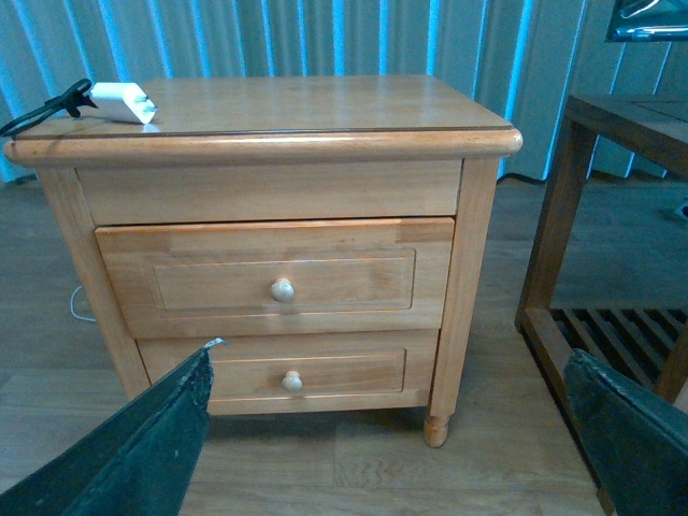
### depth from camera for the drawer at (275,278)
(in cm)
47 cm

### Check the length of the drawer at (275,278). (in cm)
37 cm

